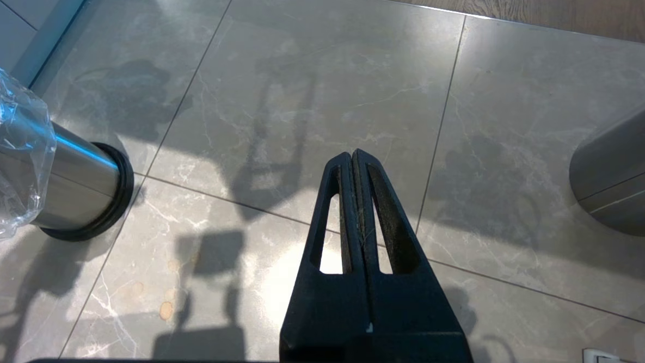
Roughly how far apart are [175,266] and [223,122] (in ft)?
1.078

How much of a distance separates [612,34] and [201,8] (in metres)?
0.990

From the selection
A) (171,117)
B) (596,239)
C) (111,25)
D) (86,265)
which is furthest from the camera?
(111,25)

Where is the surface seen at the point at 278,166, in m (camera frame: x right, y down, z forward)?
(-0.093, -0.032, 0.752)

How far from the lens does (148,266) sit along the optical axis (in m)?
0.714

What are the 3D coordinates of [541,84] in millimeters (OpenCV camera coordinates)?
(480, -213, 749)

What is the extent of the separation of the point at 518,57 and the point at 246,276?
2.490 feet

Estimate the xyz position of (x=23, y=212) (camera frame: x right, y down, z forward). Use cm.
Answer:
(-46.4, 4.8, 53.9)

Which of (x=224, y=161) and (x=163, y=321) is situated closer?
(x=163, y=321)

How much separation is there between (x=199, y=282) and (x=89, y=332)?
0.237 metres

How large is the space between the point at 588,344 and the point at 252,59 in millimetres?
888

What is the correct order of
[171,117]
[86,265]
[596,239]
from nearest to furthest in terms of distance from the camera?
[596,239], [86,265], [171,117]

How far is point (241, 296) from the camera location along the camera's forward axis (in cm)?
68.1

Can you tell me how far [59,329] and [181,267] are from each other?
0.269 m

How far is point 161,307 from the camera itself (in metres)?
0.688

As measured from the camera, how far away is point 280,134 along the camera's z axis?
0.775 m

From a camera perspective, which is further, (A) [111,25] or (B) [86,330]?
(A) [111,25]

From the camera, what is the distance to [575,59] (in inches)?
29.94

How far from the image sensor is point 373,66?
80.5cm

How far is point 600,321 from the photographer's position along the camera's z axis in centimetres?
60.3

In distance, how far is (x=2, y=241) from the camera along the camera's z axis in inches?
28.63

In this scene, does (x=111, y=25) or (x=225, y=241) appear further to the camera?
(x=111, y=25)

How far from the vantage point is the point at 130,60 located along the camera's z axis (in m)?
0.867
